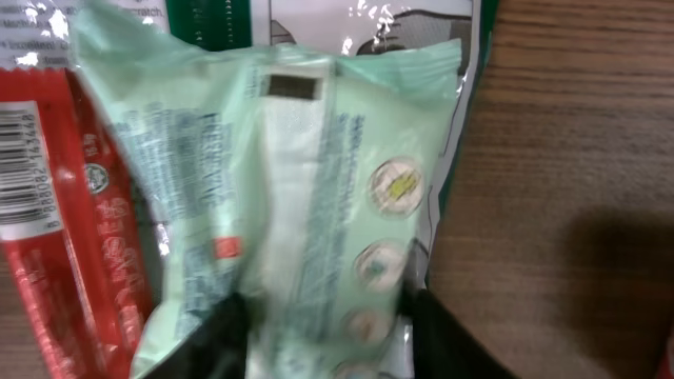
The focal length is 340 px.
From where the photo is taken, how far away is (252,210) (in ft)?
0.263

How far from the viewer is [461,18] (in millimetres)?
98

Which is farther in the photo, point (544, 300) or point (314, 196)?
point (544, 300)

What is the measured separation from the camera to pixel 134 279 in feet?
0.332

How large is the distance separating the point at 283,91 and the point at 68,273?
81 mm

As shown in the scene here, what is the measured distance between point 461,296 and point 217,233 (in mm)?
88

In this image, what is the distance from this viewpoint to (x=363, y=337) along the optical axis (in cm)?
8.4

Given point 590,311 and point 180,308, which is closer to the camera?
point 180,308

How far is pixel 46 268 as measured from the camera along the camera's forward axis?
0.092 meters

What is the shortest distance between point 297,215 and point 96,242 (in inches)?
2.43

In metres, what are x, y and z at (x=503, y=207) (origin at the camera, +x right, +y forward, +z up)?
(0.055, 0.113, -0.006)

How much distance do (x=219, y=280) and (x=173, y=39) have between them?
0.215 ft

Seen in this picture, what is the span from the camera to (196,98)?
0.252ft

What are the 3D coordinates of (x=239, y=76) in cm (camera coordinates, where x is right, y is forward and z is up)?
(-2.2, 7.5, 2.5)

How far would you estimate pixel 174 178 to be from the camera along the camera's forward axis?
0.261 feet

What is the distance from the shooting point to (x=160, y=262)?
10.6 centimetres

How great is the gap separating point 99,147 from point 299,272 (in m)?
0.065

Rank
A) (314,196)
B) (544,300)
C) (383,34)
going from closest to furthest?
1. (314,196)
2. (383,34)
3. (544,300)

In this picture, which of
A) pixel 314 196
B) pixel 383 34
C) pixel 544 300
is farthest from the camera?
pixel 544 300

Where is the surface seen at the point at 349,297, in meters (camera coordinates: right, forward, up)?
(0.003, 0.083, -0.026)

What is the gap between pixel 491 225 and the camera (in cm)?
11.5
